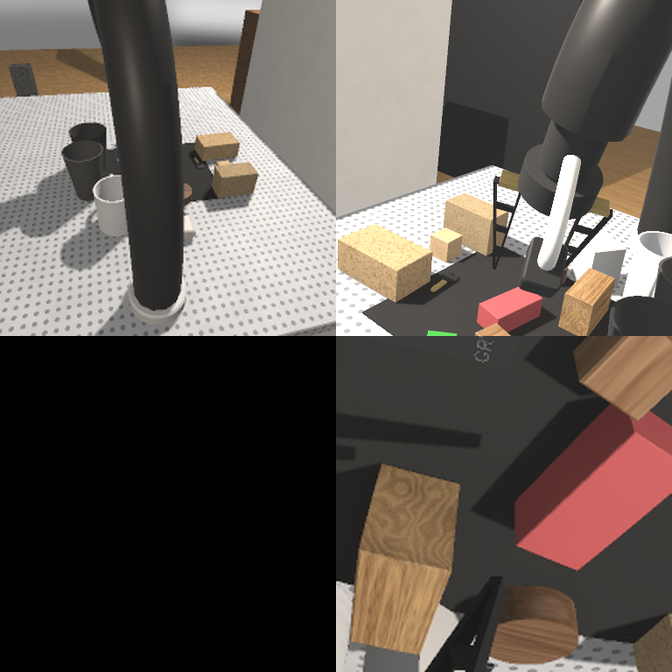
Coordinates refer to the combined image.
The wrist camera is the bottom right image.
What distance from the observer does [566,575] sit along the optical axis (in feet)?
0.84

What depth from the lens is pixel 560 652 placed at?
0.28 meters

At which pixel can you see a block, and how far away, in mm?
[600, 486], 174 mm

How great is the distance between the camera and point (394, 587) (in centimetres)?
18.3

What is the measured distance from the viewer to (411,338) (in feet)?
0.52

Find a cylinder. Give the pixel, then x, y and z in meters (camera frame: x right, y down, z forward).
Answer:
(534, 627), at (0.015, 0.067, 0.256)

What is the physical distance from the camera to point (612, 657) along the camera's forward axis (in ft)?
1.11

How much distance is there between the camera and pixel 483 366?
6.63 inches
